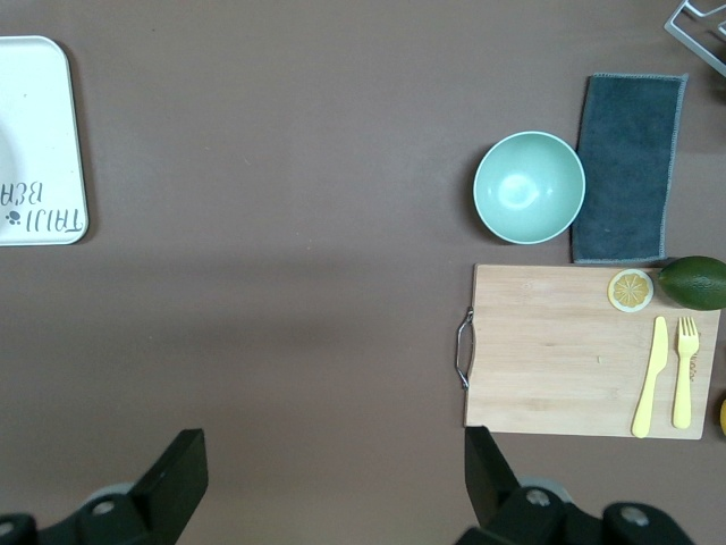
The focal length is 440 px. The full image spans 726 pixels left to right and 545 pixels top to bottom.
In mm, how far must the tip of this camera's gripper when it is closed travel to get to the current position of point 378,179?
452

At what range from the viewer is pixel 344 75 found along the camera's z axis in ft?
1.82

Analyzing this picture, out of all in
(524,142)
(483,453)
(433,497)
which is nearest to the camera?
(483,453)

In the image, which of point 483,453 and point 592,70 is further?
point 592,70

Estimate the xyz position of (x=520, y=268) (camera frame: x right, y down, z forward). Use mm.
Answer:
(204, -8, 578)

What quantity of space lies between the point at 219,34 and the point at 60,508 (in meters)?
0.73

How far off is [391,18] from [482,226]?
11.24 inches

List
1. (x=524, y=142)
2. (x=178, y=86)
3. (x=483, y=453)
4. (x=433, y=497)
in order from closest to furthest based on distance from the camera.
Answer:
(x=483, y=453) < (x=524, y=142) < (x=178, y=86) < (x=433, y=497)

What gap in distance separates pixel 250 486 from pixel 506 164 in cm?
58.1

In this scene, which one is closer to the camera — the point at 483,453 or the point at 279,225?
the point at 483,453

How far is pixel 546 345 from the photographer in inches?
23.31

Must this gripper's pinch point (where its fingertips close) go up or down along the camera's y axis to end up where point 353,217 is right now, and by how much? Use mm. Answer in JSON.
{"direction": "up", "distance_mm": 135}

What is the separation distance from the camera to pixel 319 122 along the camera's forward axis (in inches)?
22.30

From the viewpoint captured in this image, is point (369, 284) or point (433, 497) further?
point (433, 497)

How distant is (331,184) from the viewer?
0.58 m

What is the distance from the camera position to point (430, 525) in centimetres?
64.8

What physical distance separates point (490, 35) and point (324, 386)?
51.0cm

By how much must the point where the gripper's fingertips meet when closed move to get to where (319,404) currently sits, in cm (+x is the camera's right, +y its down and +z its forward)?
(-5.5, 12.6, 46.2)

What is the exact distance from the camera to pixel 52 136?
0.58 meters

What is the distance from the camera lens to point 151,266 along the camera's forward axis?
602mm

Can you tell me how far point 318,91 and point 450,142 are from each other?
7.18 inches

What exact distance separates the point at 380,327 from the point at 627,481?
421mm

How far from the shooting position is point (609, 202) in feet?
1.86

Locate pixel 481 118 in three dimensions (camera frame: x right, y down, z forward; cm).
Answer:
(14.8, -19.9, 55.9)

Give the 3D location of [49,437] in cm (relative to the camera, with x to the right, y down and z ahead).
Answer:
(-47.0, 24.3, 64.7)

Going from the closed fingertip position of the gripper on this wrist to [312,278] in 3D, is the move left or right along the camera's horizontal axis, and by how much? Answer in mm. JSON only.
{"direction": "left", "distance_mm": 61}

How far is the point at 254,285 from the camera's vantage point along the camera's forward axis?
60.2 centimetres
